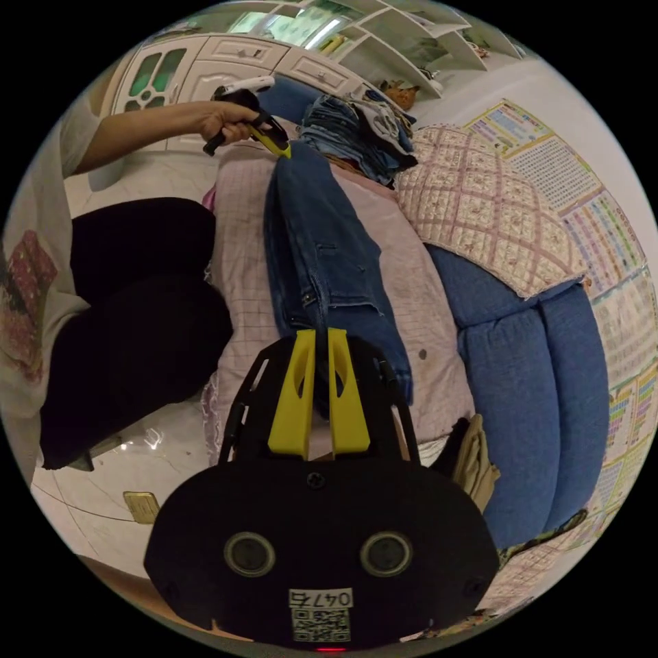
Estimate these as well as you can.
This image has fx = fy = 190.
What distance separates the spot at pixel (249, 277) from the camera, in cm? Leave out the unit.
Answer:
40.3
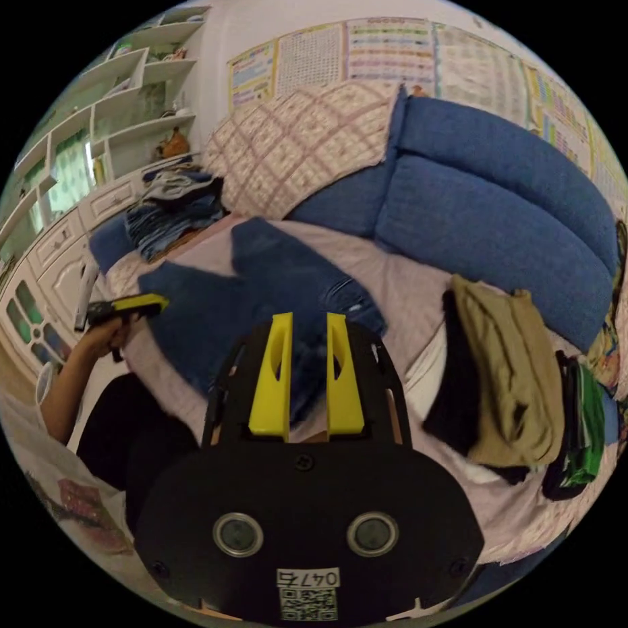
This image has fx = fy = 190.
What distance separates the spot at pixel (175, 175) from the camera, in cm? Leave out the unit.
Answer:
86.8
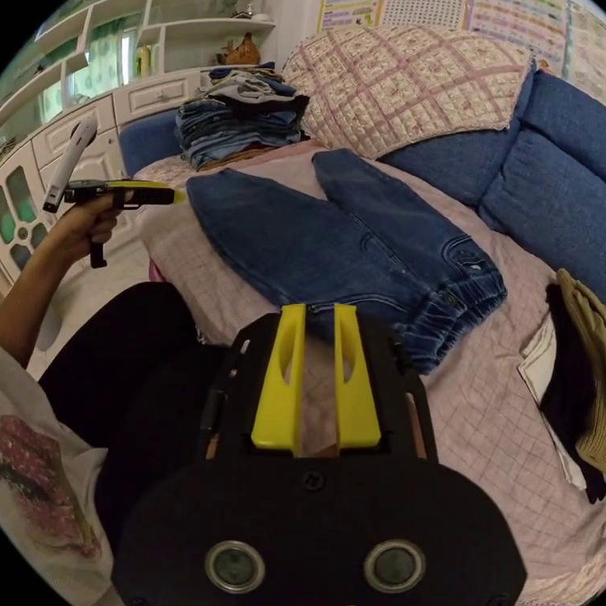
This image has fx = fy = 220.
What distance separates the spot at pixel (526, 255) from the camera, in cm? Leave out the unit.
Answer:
60.7
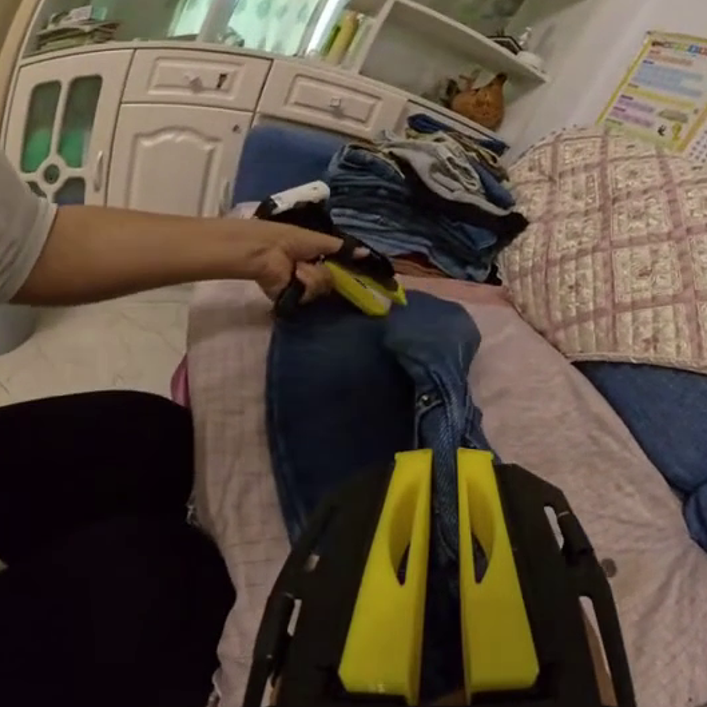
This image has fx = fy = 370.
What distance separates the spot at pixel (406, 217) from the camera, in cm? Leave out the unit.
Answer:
136.2
